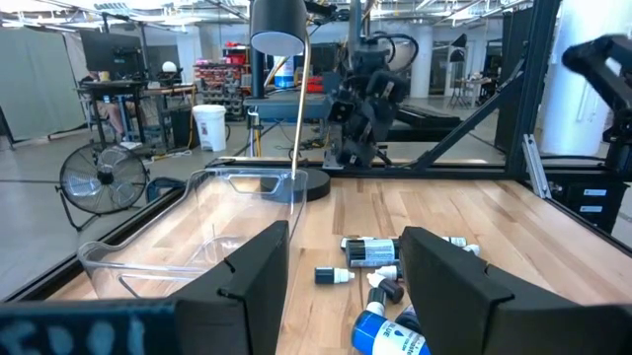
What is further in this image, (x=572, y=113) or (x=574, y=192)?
(x=572, y=113)

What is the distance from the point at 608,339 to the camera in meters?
0.040

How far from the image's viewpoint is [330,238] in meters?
0.491

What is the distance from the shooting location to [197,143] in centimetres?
406.2

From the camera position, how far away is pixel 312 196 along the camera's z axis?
2.048ft

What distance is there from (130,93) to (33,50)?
4.657 feet

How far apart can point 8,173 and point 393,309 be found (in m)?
4.287

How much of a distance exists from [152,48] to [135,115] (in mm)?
1104

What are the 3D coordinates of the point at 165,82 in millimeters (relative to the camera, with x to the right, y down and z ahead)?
(-1980, -1272, 4106)

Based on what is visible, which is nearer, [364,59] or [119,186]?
[364,59]

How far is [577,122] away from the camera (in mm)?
2812

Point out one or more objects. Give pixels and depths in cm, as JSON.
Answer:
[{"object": "floor fan", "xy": [97, 182], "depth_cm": 253.1}]

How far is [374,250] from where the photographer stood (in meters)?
0.404

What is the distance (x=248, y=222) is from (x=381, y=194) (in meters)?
0.291

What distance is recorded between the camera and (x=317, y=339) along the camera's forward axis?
0.313 m

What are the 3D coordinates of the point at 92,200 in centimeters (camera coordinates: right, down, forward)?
(-176.5, 15.7, 246.9)

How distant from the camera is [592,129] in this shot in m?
2.790

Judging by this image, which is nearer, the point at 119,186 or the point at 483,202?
the point at 483,202
